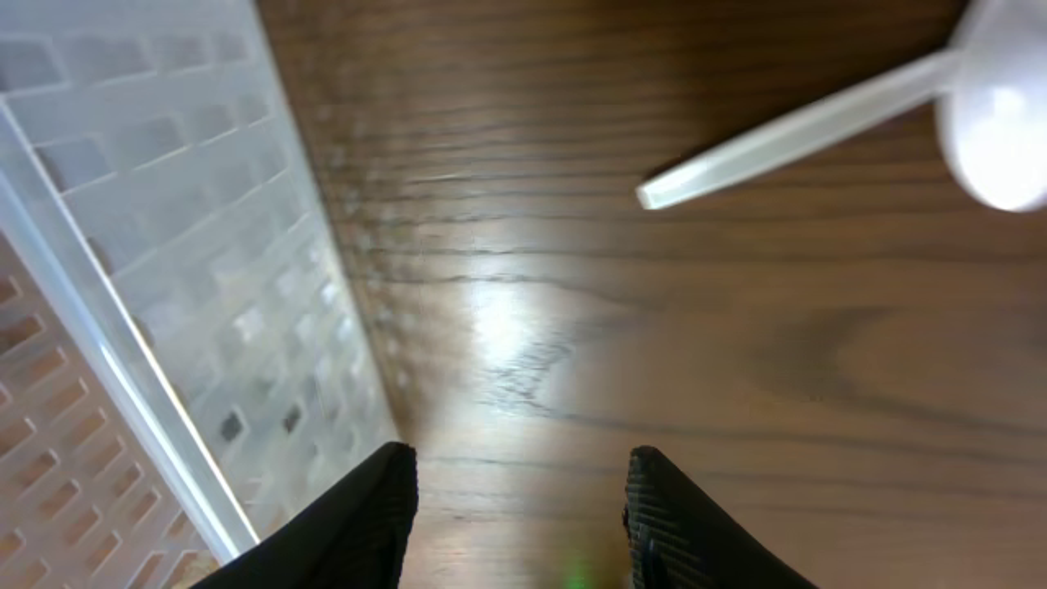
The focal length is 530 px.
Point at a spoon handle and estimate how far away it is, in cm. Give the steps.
Pixel: (874, 100)
Edges: (791, 113), (809, 154)
Size in pixels = sqrt((809 - 791)^2 + (154 - 113)^2) = 45 px
True size: about 1.2 cm
Distance = focal length * true size / size in pixels = 530 * 1.2 / 45 = 14.1 cm
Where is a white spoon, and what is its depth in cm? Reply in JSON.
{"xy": [984, 76], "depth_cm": 13.0}
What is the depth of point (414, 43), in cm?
14.0
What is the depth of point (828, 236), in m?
0.156
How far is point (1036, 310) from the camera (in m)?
0.162
